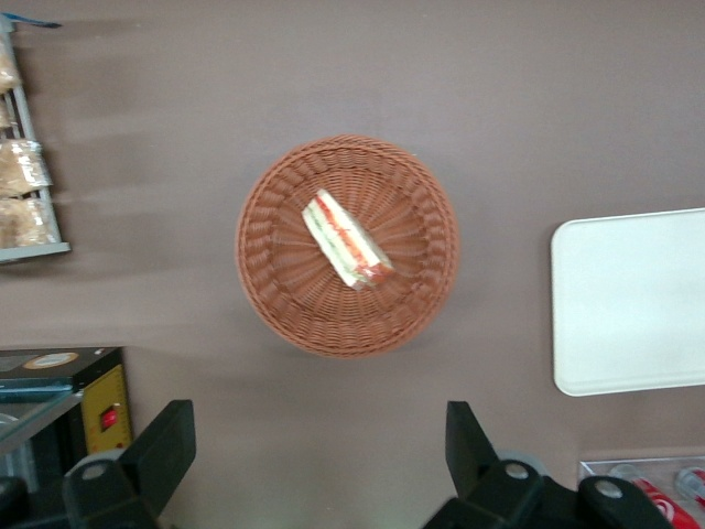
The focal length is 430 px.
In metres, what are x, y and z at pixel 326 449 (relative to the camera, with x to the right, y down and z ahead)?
(-0.045, 0.279, 0.665)

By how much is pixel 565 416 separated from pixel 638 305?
19.8 cm

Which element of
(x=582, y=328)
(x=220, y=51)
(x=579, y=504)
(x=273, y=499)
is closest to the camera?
(x=579, y=504)

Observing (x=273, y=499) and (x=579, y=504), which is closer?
(x=579, y=504)

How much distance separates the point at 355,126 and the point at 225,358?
39.0 cm

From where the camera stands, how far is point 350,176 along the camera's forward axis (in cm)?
59.0

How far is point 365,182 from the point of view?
59.1 centimetres

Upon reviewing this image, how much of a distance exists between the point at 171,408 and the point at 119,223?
56.3 cm

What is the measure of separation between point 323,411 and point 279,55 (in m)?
0.518

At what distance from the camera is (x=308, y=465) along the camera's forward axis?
2.195ft

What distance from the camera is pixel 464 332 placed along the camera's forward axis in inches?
25.04

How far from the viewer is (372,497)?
26.65 inches

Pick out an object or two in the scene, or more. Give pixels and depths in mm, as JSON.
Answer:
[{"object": "basket", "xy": [277, 298], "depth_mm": 601}, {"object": "tray", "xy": [628, 298], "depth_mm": 625}, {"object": "sandwich", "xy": [345, 240], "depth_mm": 512}]

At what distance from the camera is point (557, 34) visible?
1.882 ft

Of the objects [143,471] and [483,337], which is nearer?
[143,471]

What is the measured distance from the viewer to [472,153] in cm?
59.7

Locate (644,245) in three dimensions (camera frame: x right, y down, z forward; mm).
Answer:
(419, -36, 613)

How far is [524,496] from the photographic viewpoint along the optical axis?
0.309ft
